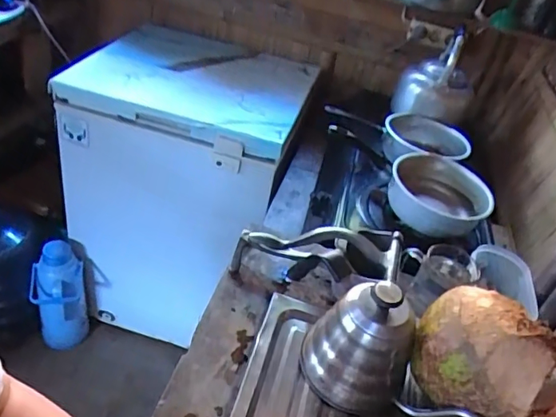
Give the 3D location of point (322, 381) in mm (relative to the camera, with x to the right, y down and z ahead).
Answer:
(56, 217, 630)

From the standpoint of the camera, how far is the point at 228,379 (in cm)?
62.2

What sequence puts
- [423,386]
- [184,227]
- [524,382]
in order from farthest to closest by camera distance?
1. [184,227]
2. [423,386]
3. [524,382]

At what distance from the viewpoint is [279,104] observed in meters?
1.352

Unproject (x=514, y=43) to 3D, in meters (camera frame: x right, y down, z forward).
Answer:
(0.622, -0.433, 1.320)

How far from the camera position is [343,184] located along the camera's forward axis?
1.337 meters

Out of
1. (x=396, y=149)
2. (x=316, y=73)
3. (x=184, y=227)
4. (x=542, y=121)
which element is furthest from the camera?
(x=316, y=73)

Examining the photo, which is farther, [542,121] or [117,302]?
[117,302]

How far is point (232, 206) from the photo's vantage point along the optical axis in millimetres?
1299

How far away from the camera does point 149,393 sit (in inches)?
63.66

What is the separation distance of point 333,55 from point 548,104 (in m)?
0.694

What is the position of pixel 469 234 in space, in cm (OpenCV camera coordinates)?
(39.1, 5.3, 102.7)

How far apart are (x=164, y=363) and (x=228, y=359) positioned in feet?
3.606

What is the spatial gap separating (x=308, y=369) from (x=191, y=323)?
3.345ft

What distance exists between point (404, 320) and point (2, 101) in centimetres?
154.8

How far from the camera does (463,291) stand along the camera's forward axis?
0.598m

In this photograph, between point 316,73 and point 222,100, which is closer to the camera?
point 222,100

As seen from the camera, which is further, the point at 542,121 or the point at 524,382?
the point at 542,121

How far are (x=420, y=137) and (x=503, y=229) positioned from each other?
0.296 m

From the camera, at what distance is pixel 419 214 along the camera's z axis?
0.954m

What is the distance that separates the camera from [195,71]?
136.0cm

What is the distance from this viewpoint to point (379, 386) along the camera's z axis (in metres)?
0.608

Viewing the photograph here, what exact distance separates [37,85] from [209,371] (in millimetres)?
1332
